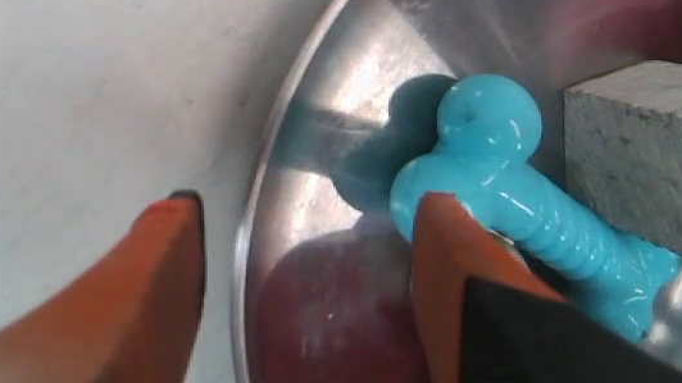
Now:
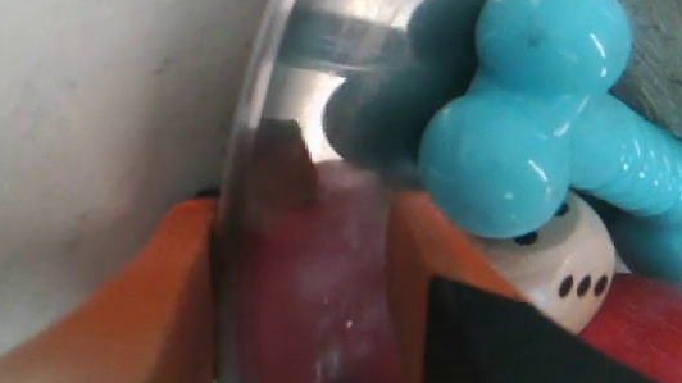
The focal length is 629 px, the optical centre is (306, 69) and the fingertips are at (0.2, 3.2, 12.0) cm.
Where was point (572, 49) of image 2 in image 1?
[499, 127]
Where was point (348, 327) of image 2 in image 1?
[328, 319]
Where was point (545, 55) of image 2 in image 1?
[477, 128]
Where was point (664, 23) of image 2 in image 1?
[604, 129]
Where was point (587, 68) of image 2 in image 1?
[507, 142]
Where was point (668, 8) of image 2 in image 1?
[607, 117]
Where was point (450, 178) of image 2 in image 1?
[407, 210]
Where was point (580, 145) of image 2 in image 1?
[502, 198]
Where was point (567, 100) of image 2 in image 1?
[491, 161]
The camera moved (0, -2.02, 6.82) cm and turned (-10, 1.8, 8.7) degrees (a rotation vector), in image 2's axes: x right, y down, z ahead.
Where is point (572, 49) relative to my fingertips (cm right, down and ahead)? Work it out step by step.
In image 1: (499, 127)
Lens distortion: small
With the camera's turn undone = (499, 127) rotated by (10, -1.8, -8.7) degrees = (476, -11)
Shift in x = 476 − 572 = -96 px
Pixels from centre = 476 − 306 = 170 px
Depth = (focal length × move right − pixels from centre × move ahead) / shift = (629 × 0 − 170 × 6.82) / (-96) = (0 − 1159.4) / (-96) = -1159.4 / (-96) = 12.1 cm
Right of the camera = (x − centre x) × depth / focal length = (572 − 306) × 12.1 / 629 = 5.1 cm
Down from the camera = (y − centre y) × depth / focal length = (49 − 69) × 12.1 / 629 = -0.4 cm
From the fingertips = (right, down, depth) − fingertips = (5.1, -0.4, 12.1) − (0.2, 3.2, 12.0) = (4.9, -3.6, 0.1) cm
Is that point where the fingertips would close? no
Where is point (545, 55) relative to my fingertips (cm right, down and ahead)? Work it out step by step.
In image 1: (477, 128)
Lens distortion: small
With the camera's turn undone = (477, 128) rotated by (10, -1.8, -8.7) degrees = (455, -7)
Shift in x = 455 − 545 = -90 px
Pixels from centre = 455 − 306 = 149 px
Depth = (focal length × move right − pixels from centre × move ahead) / shift = (629 × 0 − 149 × 6.82) / (-90) = (0 − 1016.18) / (-90) = -1016.18 / (-90) = 11.3 cm
Right of the camera = (x − centre x) × depth / focal length = (545 − 306) × 11.3 / 629 = 4.3 cm
Down from the camera = (y − centre y) × depth / focal length = (55 − 69) × 11.3 / 629 = -0.3 cm
From the fingertips = (right, down, depth) − fingertips = (4.3, -0.3, 11.3) − (0.2, 3.2, 12.0) = (4.1, -3.5, -0.7) cm
Is that point where the fingertips would close? no
